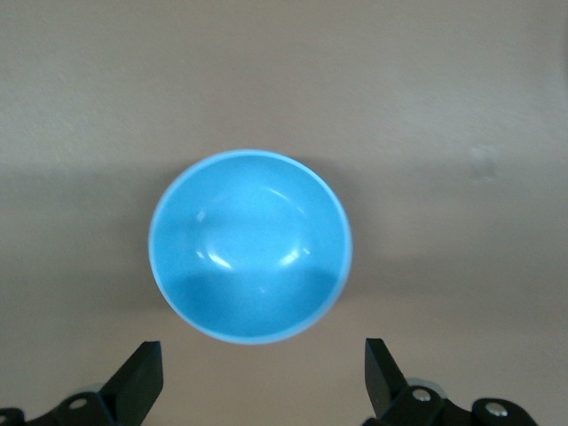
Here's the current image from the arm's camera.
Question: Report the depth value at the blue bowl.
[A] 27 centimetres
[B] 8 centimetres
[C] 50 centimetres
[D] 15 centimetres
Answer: A

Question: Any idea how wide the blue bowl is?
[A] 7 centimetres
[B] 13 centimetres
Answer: B

